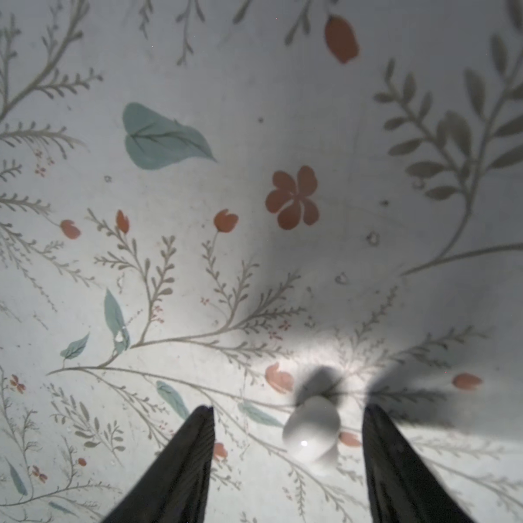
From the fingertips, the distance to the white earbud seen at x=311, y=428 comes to 7 millimetres.
